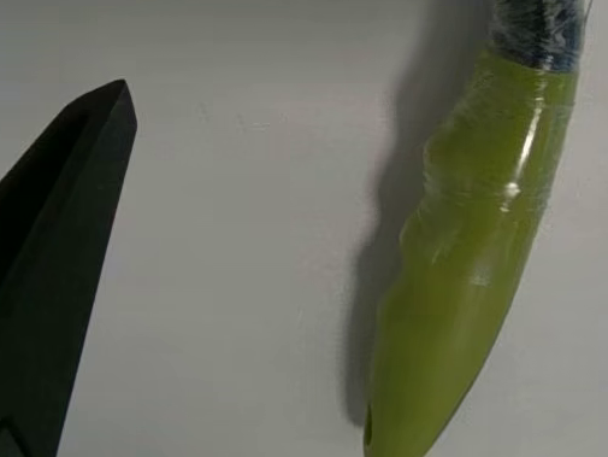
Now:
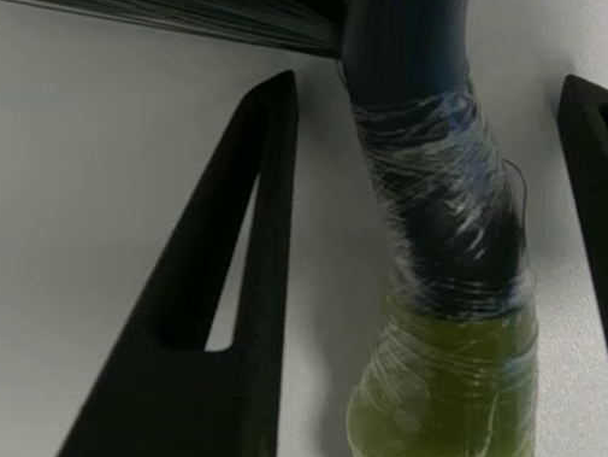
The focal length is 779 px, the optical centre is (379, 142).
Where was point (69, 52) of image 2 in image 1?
out of view
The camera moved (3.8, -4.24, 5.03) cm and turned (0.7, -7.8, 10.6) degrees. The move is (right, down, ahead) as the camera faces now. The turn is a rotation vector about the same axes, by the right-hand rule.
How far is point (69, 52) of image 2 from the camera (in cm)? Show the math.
Same point in image 1: out of view, so can't triangulate
Depth ≈ 12.4 cm
